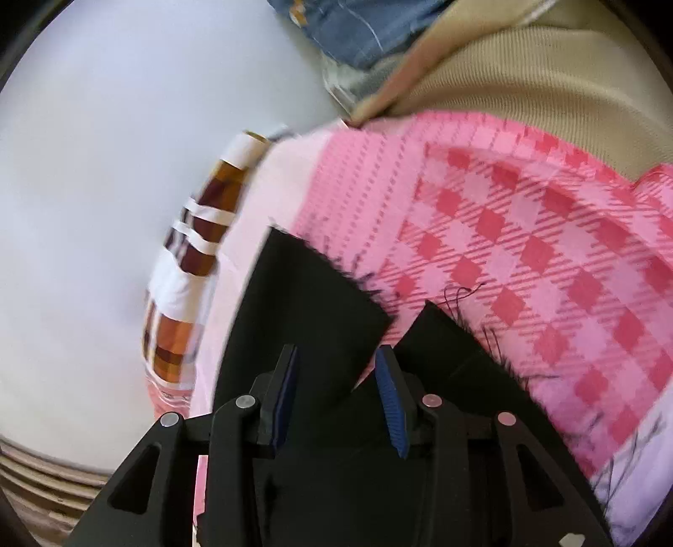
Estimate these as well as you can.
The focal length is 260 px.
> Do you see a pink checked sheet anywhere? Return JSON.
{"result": true}
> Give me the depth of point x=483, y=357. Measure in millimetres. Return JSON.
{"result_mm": 80}
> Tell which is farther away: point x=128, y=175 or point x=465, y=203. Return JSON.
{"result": "point x=128, y=175"}
